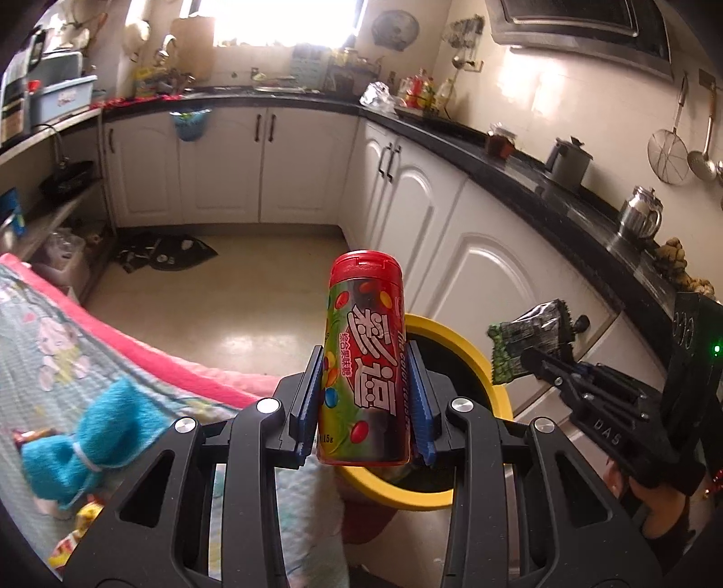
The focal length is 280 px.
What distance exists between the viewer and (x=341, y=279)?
0.395 feet

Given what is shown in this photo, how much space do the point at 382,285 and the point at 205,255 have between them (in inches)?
52.67

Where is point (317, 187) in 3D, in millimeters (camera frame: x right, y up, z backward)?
(-210, 490, -1283)

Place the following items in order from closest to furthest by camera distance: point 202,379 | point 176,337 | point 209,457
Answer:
point 209,457, point 202,379, point 176,337

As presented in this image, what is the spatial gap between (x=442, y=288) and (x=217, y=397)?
0.52m

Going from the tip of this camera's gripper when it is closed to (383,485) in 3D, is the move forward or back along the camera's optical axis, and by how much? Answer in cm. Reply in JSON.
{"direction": "forward", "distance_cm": 8.3}

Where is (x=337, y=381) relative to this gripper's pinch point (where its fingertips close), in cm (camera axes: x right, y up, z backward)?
(-0.8, 0.1, 3.5)

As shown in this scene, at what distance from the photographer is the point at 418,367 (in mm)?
99

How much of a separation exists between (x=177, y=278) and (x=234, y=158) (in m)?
0.60

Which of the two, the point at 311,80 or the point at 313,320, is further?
the point at 311,80

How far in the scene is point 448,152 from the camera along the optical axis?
51.3cm

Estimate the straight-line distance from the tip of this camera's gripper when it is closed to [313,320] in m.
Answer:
0.96

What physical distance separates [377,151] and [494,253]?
2.266 ft

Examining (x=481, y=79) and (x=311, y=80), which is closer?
(x=481, y=79)

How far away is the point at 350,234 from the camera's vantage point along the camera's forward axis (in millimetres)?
1273

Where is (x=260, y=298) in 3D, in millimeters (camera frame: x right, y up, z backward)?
(-415, -42, -1092)

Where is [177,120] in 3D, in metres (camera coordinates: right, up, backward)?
(-0.730, 0.662, -0.777)

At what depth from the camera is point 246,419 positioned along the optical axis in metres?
0.07

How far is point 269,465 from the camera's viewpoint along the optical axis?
61mm

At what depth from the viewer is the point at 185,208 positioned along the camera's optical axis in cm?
113.9

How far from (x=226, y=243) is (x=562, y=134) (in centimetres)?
159.0

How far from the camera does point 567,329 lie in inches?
6.50

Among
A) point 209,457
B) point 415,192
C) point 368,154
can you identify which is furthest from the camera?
point 368,154

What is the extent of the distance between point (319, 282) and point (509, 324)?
1086 millimetres

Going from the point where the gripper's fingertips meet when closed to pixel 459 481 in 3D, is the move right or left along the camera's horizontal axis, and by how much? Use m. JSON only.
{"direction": "right", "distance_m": 0.026}

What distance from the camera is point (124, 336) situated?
0.738 feet

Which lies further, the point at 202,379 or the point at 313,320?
the point at 313,320
